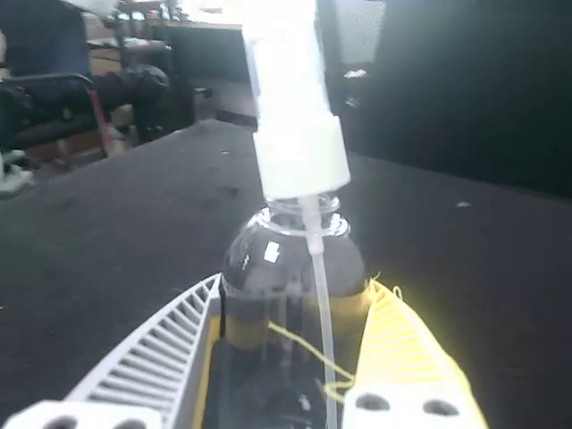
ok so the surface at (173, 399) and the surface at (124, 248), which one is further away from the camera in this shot That would be the surface at (124, 248).
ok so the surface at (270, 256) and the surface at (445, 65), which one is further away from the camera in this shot That would be the surface at (445, 65).
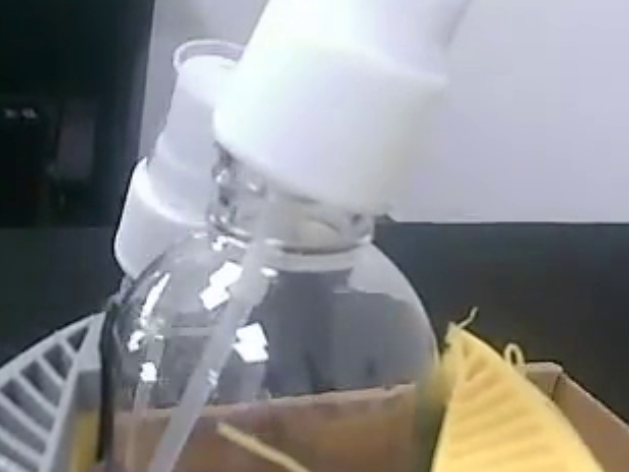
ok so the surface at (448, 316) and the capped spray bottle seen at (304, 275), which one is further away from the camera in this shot That would be the surface at (448, 316).
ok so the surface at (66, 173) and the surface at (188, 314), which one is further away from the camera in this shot That would be the surface at (66, 173).
